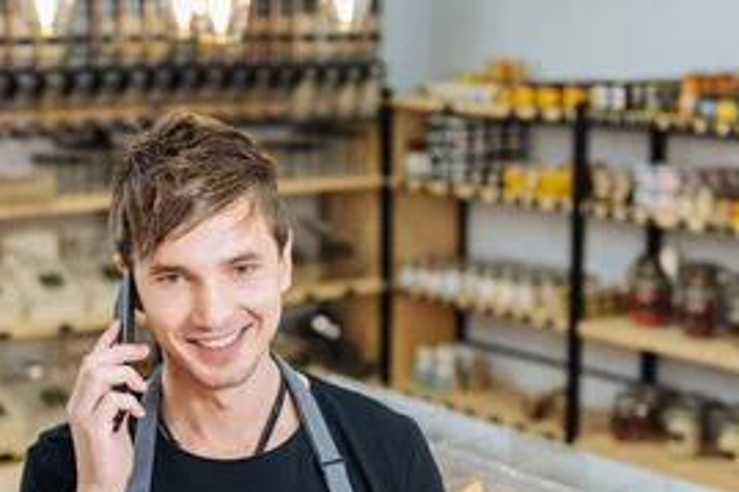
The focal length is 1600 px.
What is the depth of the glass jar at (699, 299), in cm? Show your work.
Edges: (700, 261), (697, 338)
True size ≈ 26.9 cm
Apparent size = √((700 − 697)² + (338 − 261)²) = 77 px
Depth = focal length × true size ÷ apparent size = 1600 × 26.9 ÷ 77 = 559.0 cm
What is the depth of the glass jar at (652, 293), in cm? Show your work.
Edges: (649, 252), (648, 325)
True size ≈ 26.2 cm
Apparent size = √((649 − 648)² + (325 − 252)²) = 73 px
Depth = focal length × true size ÷ apparent size = 1600 × 26.2 ÷ 73 = 574.2 cm
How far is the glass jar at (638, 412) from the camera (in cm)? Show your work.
Edges: (638, 383), (638, 441)
True size ≈ 21.5 cm
Apparent size = 441 − 383 = 58 px
Depth = focal length × true size ÷ apparent size = 1600 × 21.5 ÷ 58 = 593.1 cm
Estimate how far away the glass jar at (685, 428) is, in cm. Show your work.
Edges: (685, 394), (686, 453)
True size ≈ 21.1 cm
Apparent size = √((686 − 685)² + (453 − 394)²) = 59 px
Depth = focal length × true size ÷ apparent size = 1600 × 21.1 ÷ 59 = 572.2 cm
